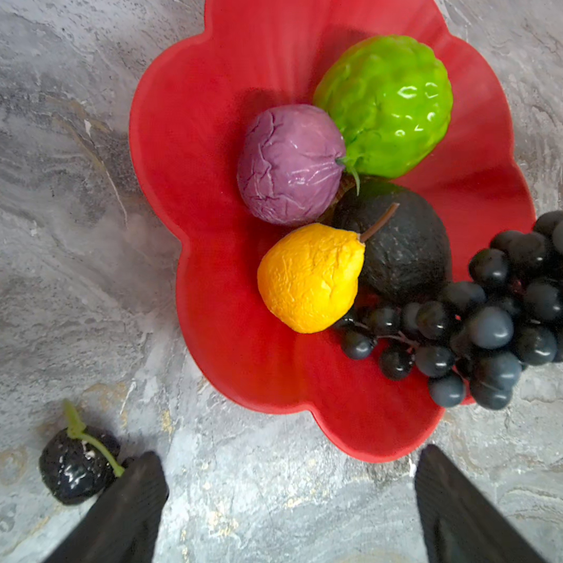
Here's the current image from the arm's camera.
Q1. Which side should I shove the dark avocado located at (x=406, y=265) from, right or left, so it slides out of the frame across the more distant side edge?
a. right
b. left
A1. a

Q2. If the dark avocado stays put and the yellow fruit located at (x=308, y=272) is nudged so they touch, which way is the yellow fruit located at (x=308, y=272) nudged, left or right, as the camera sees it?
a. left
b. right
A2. b

